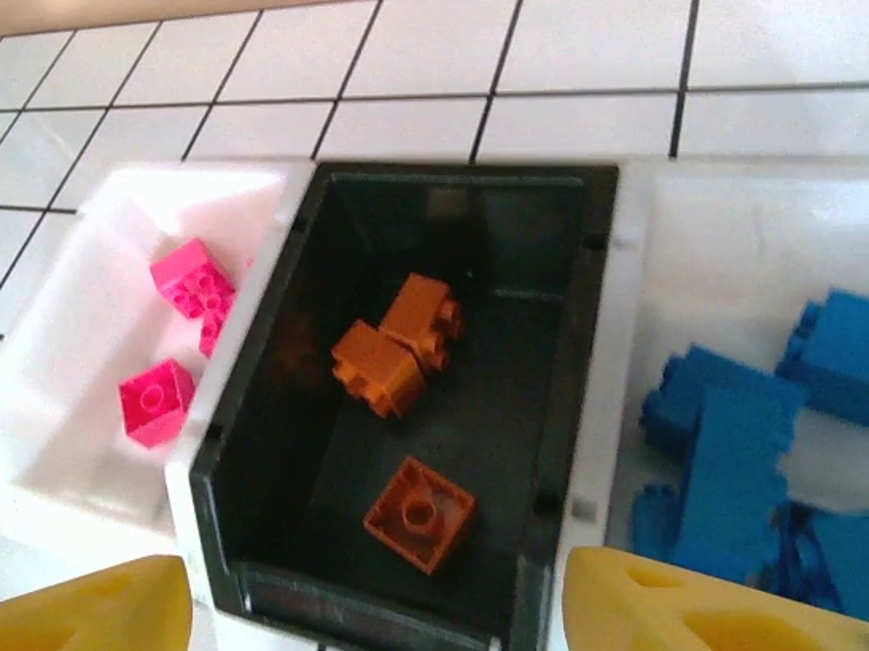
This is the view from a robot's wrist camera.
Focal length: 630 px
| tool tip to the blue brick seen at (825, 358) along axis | 0.12 metres |
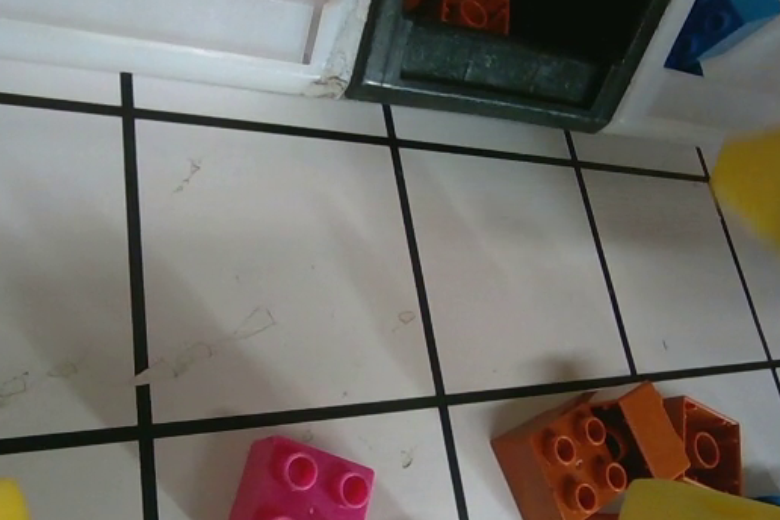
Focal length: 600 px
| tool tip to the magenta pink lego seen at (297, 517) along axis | 0.04 metres |
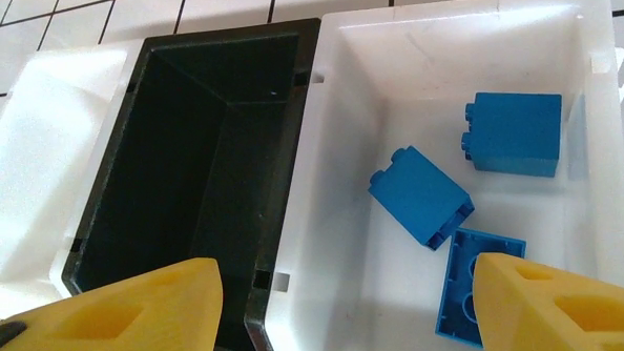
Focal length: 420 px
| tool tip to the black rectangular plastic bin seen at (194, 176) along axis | 0.16 metres |
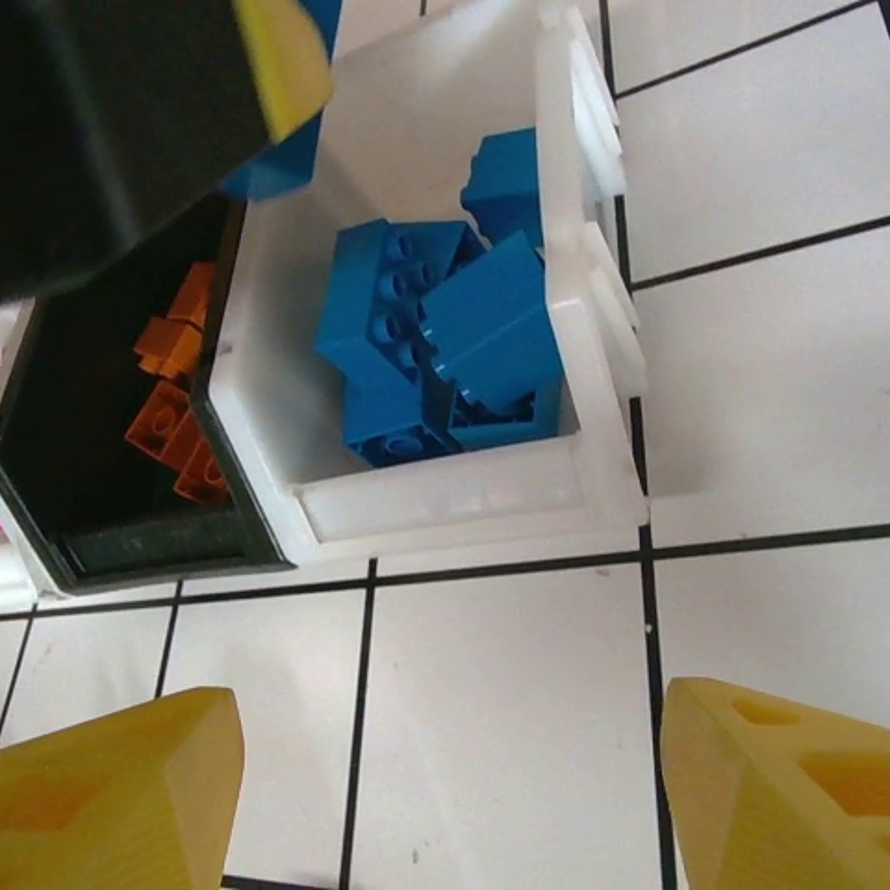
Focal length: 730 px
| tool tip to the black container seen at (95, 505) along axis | 0.20 metres |
